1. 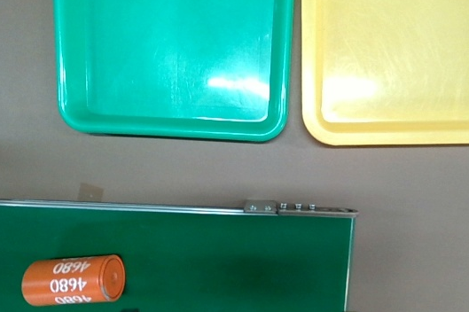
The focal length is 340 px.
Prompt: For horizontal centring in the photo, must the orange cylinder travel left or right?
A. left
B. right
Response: B

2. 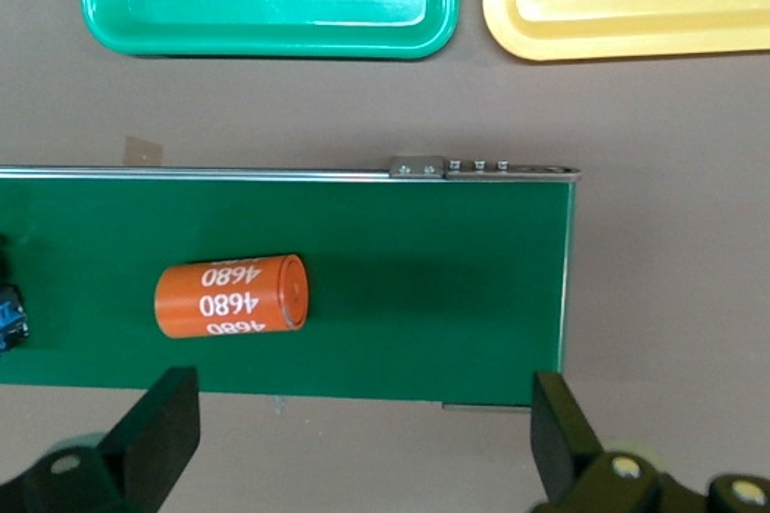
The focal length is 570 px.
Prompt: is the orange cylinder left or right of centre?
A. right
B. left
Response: B

